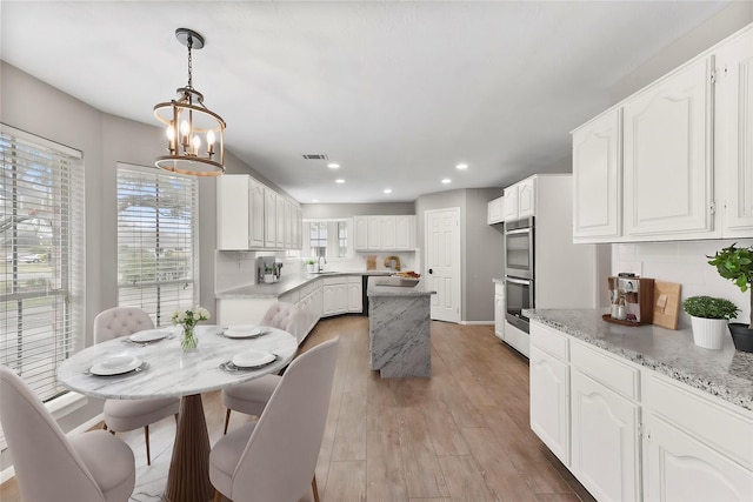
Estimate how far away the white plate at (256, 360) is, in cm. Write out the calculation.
Edges: (230, 359), (276, 357)
True span ≈ 23.3 cm
Span in the image = √((276 - 230)² + (359 - 357)²) = 46 px
Focal length ≈ 320 px
Depth = focal length · true span / span in the image = 320 · 23.3 / 46 = 162.1 cm
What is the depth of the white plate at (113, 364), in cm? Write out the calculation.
Edges: (89, 369), (143, 362)
True span ≈ 26.0 cm
Span in the image = √((143 - 89)² + (369 - 362)²) = 54 px
Depth = focal length · true span / span in the image = 320 · 26.0 / 54 = 154.1 cm
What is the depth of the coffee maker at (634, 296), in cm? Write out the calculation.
Edges: (632, 274), (632, 324)
True span ≈ 29.1 cm
Span in the image = 324 - 274 = 50 px
Depth = focal length · true span / span in the image = 320 · 29.1 / 50 = 186.2 cm
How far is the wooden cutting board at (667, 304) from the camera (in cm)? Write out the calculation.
Edges: (668, 281), (665, 328)
True span ≈ 26.6 cm
Span in the image = √((668 - 665)² + (328 - 281)²) = 47 px
Depth = focal length · true span / span in the image = 320 · 26.6 / 47 = 181.1 cm
